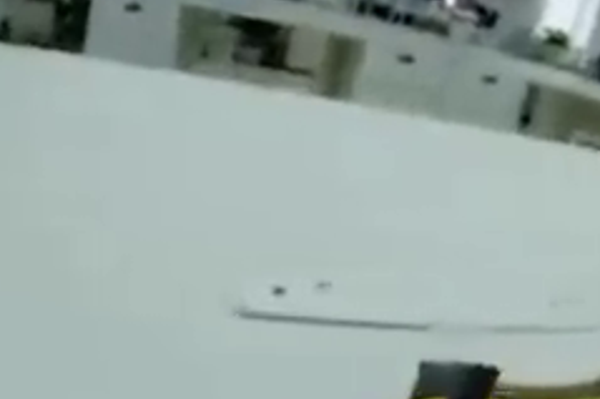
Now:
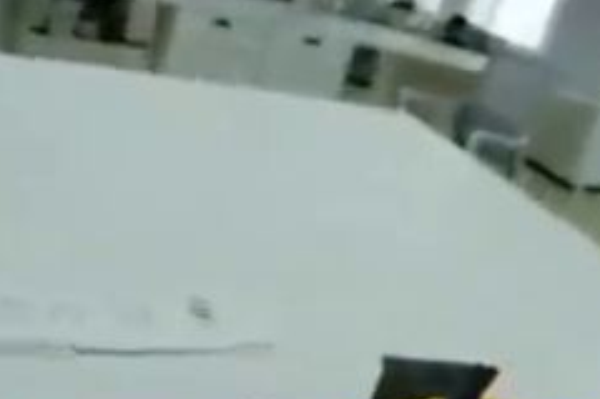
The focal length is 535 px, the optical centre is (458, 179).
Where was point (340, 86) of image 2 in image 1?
[515, 123]
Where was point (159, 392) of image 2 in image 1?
[561, 355]
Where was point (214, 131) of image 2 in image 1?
[486, 169]
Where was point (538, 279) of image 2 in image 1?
out of view
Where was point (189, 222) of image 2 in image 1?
[515, 242]
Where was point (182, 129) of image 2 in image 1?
[460, 165]
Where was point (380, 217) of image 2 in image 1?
out of view
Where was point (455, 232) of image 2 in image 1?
out of view
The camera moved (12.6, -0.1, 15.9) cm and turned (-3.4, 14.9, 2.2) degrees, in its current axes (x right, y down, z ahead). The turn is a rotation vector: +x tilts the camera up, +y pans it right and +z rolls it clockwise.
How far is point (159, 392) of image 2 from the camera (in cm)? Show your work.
In image 1: (561, 355)
Lens distortion: too large to triangulate
Depth: about 21.3 cm
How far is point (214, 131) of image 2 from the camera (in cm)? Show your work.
In image 1: (486, 169)
Lens distortion: too large to triangulate
Depth: about 56.9 cm
